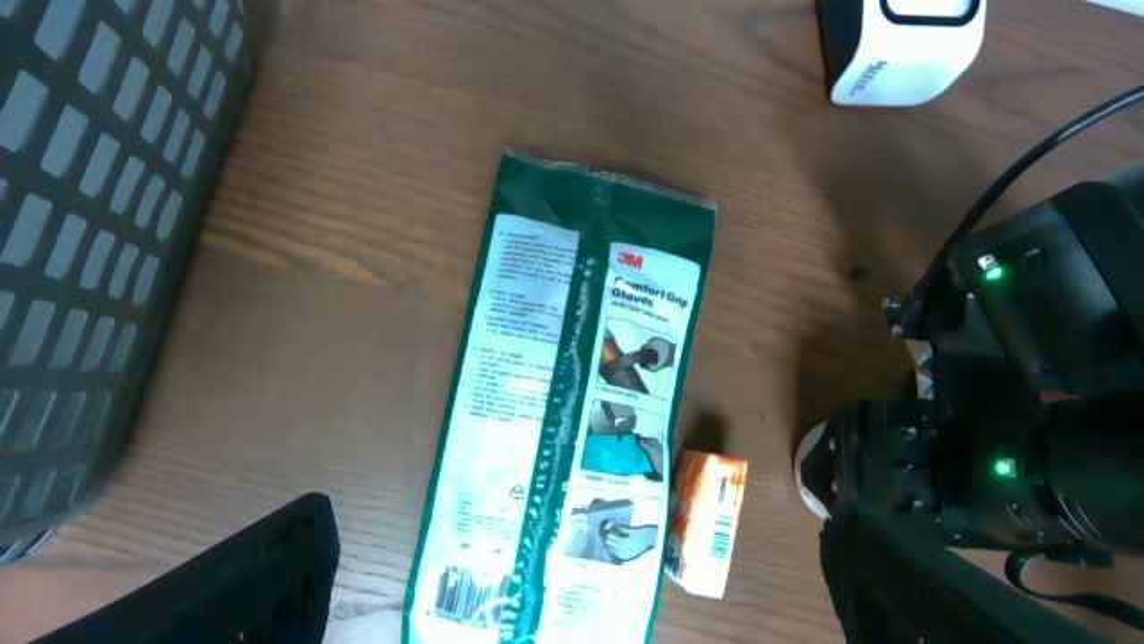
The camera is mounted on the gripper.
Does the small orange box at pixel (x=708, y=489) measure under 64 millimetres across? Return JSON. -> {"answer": true}
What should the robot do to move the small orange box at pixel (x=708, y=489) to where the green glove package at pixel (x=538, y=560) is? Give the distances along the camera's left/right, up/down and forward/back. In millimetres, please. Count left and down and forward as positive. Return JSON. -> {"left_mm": 93, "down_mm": 35, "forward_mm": -11}
